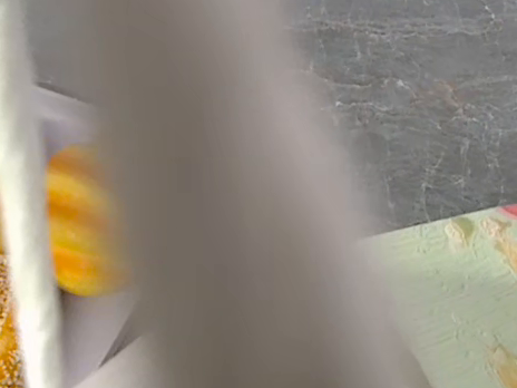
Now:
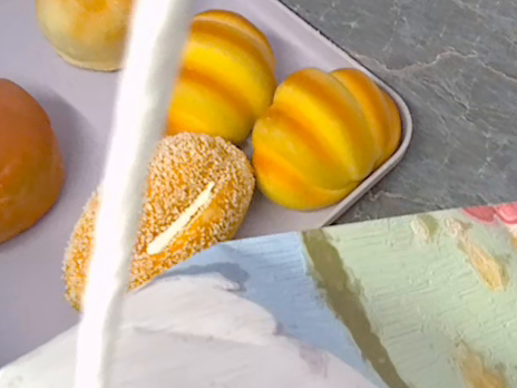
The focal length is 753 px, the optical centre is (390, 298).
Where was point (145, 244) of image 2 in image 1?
out of view
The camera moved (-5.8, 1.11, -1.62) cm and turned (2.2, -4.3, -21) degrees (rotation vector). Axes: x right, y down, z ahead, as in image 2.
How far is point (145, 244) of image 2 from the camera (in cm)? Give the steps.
Same point in image 1: out of view, so can't triangulate
Depth by eye: about 35.6 cm
